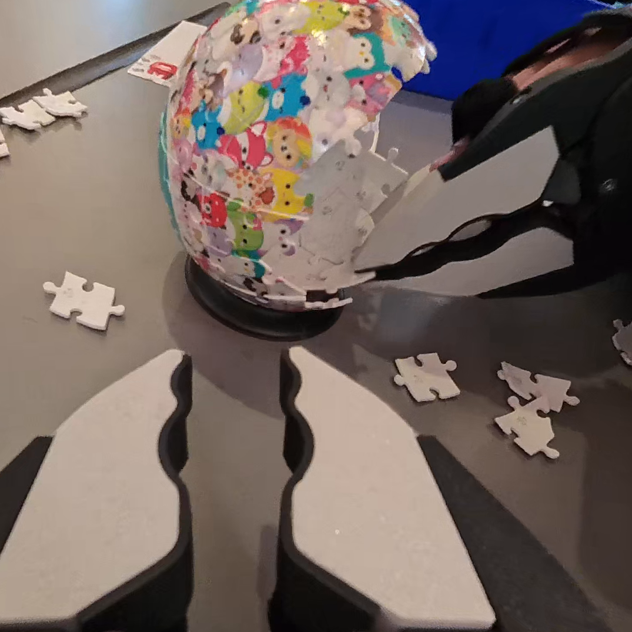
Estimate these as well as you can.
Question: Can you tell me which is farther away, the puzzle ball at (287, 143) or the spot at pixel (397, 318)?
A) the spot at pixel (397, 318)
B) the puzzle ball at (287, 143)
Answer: A

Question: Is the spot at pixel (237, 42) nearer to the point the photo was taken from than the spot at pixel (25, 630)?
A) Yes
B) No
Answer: B

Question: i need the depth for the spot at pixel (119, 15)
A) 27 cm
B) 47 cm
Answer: B

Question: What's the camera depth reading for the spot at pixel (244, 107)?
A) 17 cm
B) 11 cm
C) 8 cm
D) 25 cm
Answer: A

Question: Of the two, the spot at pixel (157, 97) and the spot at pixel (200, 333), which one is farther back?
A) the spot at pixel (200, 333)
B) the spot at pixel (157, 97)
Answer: B

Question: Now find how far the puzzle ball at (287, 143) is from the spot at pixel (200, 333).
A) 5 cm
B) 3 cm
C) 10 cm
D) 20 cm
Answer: C

